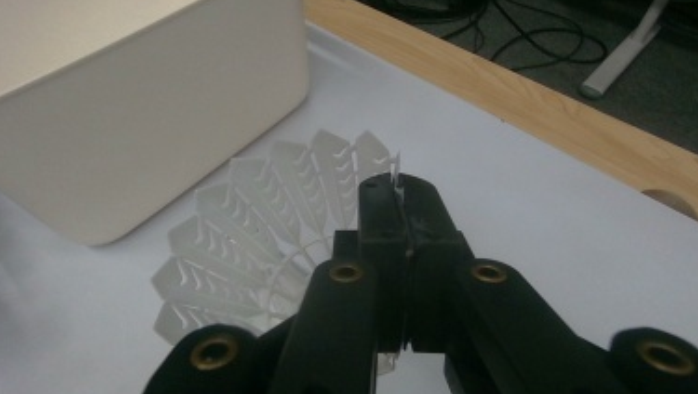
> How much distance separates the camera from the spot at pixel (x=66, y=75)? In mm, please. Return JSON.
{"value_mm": 205}
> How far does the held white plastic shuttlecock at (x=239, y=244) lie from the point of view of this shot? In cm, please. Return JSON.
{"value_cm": 16}
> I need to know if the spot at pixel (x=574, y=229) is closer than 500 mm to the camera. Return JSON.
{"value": true}
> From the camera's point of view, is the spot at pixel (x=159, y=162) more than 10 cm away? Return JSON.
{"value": true}
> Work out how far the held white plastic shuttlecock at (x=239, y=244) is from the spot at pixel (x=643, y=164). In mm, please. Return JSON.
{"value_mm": 383}
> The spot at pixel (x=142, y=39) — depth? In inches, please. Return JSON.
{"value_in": 9}
